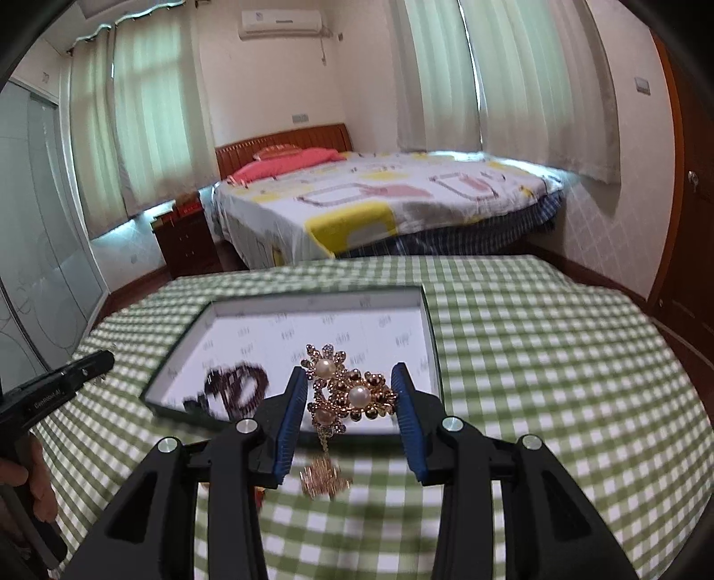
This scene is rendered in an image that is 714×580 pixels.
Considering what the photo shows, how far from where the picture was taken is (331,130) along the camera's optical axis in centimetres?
242.5

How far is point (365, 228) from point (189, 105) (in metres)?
2.286

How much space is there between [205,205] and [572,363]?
258.8 centimetres

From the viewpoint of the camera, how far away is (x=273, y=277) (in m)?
0.521

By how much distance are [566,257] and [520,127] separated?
0.802 metres

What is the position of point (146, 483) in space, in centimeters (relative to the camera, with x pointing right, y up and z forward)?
(-5.3, -4.7, 4.6)

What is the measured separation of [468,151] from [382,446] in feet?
5.969

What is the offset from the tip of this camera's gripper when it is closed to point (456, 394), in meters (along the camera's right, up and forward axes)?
(0.106, -0.050, 0.115)

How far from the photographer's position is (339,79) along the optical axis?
7.059 feet

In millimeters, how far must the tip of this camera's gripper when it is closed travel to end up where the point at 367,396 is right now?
23

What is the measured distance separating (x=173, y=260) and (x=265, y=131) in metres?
1.482

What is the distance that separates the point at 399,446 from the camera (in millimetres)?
208

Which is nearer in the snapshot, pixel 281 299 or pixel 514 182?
pixel 281 299

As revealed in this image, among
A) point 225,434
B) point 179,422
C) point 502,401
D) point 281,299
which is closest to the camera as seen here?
point 225,434

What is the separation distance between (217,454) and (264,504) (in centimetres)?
17.2

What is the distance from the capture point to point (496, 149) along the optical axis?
1.269m

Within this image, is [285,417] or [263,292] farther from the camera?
[263,292]

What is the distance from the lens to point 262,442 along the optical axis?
72mm

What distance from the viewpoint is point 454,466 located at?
6.0cm

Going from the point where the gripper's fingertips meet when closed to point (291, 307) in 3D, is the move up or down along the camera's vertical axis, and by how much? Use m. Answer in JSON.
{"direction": "up", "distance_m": 0.035}

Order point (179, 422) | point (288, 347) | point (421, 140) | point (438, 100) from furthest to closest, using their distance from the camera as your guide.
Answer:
point (421, 140) > point (438, 100) > point (288, 347) > point (179, 422)

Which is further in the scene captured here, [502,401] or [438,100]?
[438,100]

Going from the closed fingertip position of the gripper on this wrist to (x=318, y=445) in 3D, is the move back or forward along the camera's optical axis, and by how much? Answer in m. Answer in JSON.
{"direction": "forward", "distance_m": 0.092}

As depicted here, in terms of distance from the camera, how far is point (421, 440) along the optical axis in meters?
0.072

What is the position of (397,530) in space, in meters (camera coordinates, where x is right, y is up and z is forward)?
(0.037, -0.164, 0.148)

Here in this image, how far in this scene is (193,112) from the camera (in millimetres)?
1603

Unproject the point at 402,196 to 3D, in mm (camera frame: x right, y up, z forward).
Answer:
(147, 298, 683)
